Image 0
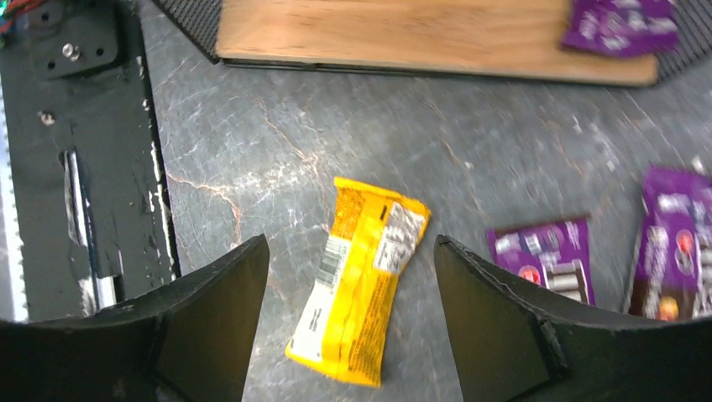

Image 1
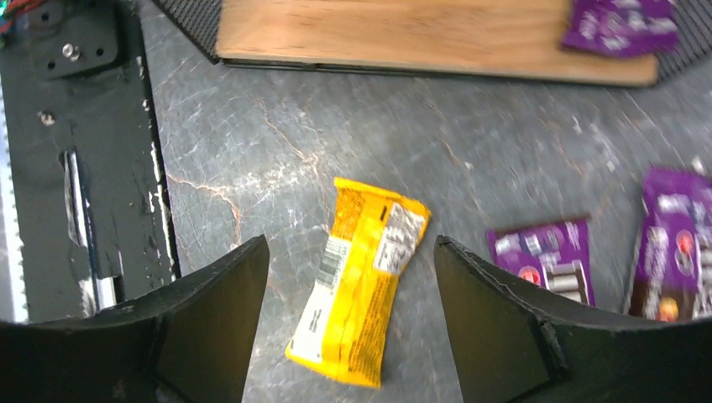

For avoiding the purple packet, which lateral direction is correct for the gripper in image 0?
Left.

